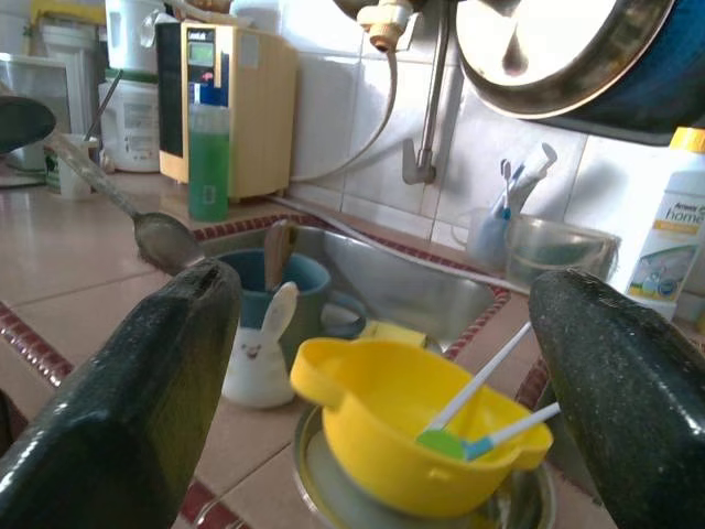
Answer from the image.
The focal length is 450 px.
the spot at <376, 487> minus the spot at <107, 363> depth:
0.143 m.
